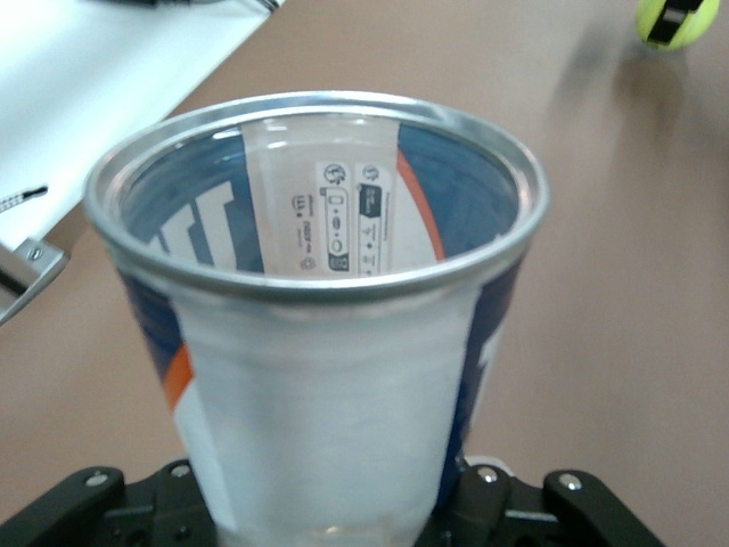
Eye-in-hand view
1. How far into the scene is point <265, 231>, counting from the camera?
14.2 centimeters
2. Is the distance from the camera to the held ball at pixel <668, 19> greater than the distance to point <301, 336>?
Yes
3. Is it point <407, 406> or point <156, 193> that's farther from the camera?
Point <156, 193>
4. Please estimate how far point <407, 406> lies from the held ball at pixel <668, 19>.
50.2 centimeters
